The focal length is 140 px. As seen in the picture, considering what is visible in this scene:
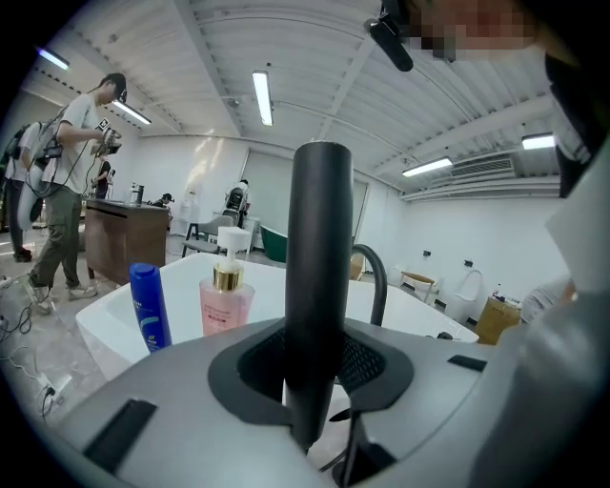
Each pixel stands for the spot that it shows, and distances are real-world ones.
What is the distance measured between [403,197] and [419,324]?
4.389 m

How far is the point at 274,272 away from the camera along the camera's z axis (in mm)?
854

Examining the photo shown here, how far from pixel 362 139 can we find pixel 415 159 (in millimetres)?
1123

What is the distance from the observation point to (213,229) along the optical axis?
1.577m

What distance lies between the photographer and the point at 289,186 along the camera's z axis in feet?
11.686

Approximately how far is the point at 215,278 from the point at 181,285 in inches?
22.86

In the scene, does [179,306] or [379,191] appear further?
[379,191]

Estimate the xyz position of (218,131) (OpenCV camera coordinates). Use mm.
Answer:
(-2313, -3025, 2794)

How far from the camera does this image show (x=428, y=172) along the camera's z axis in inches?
102.86

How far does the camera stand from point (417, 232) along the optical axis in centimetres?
362.1

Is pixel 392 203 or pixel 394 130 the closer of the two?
pixel 394 130

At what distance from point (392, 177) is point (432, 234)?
191.5 centimetres

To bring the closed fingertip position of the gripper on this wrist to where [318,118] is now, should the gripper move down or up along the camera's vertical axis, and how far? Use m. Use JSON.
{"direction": "up", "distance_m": 2.474}

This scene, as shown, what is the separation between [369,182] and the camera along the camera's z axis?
12.476 feet

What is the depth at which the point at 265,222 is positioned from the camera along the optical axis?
359.6cm

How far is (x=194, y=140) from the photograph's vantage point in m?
2.800

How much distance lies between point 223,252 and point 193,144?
3814mm

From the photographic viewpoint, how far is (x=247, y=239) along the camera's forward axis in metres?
0.157

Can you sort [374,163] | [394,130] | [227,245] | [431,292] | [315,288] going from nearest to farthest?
[315,288] < [227,245] < [394,130] < [431,292] < [374,163]

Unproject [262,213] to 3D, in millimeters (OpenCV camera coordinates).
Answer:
(-1162, -861, 3554)

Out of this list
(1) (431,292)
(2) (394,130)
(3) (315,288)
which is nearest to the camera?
(3) (315,288)

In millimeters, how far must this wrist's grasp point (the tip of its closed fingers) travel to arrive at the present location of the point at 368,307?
734

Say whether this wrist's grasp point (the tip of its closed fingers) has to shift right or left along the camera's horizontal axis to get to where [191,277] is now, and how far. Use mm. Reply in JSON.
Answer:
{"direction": "left", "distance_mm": 564}

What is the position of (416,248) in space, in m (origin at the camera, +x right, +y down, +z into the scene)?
(3.098, 0.016, 3.579)

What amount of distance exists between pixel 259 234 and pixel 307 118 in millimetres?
2755

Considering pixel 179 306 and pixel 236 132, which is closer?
pixel 179 306

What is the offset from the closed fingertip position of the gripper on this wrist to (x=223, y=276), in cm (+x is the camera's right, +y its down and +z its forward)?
(-10.5, -2.0, 4.1)
